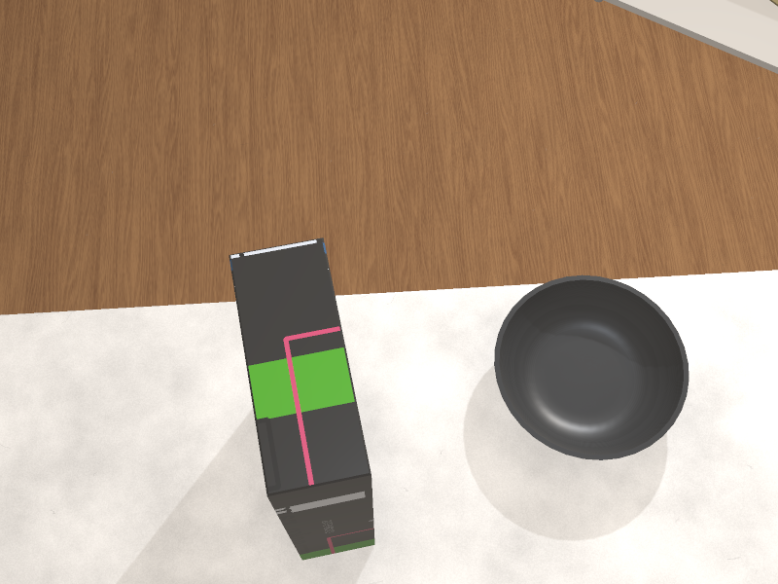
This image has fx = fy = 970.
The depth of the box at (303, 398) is 38.4 cm.
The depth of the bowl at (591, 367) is 57.2 cm.
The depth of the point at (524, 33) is 169.3 cm.
